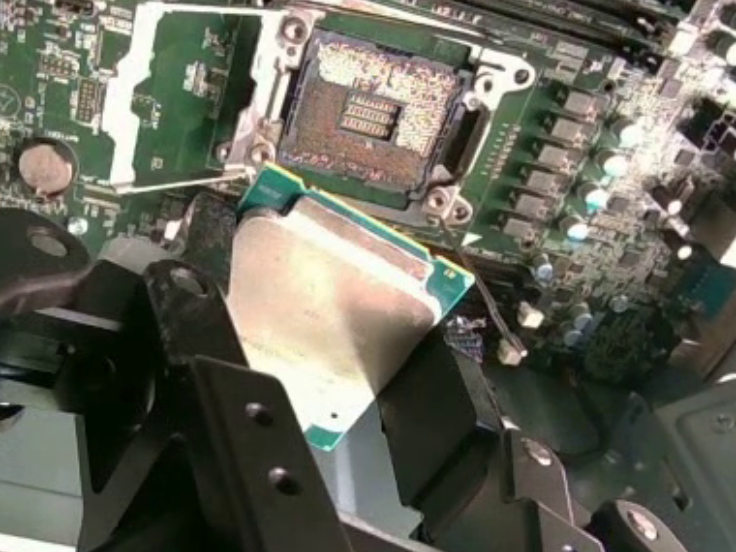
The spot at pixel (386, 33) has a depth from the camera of 27.3 cm.
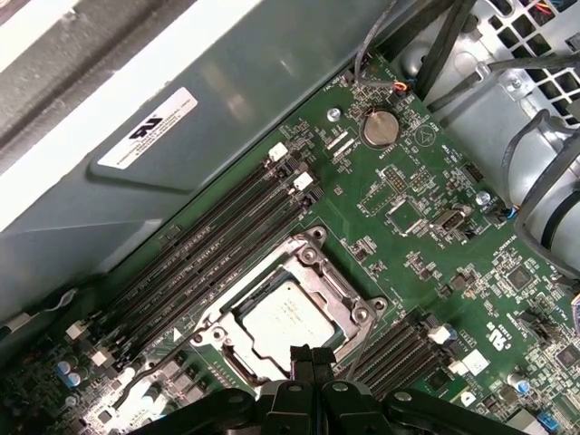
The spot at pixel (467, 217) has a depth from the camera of 21.1 cm.
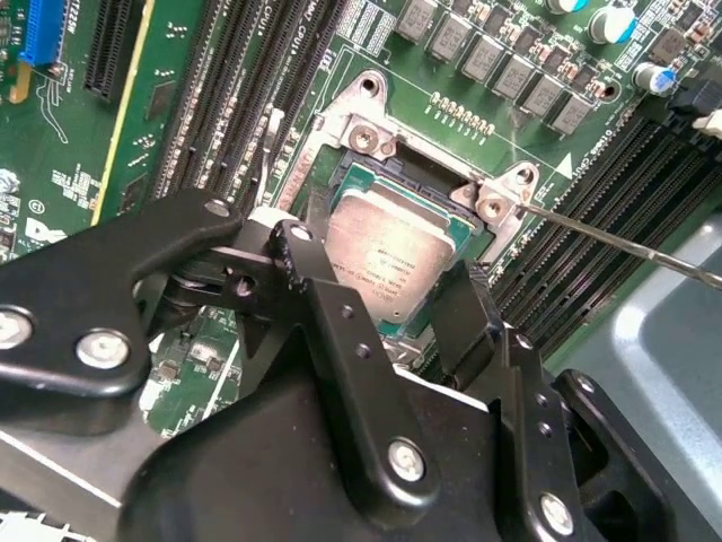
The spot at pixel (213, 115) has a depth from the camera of 13.2 cm.
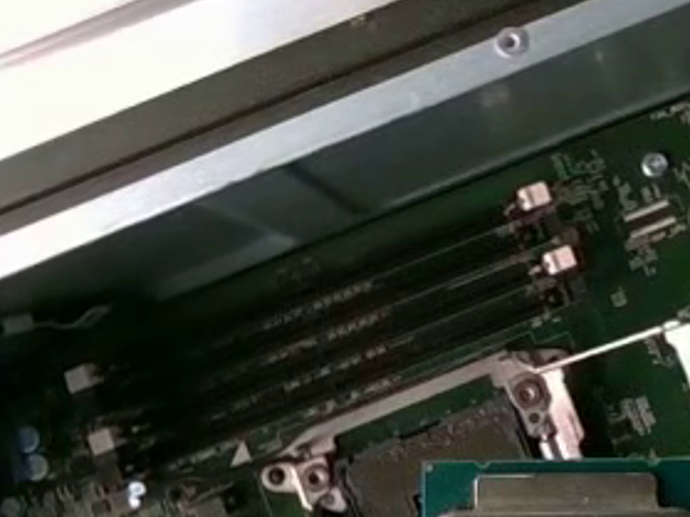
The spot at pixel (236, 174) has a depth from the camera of 16.9 cm.
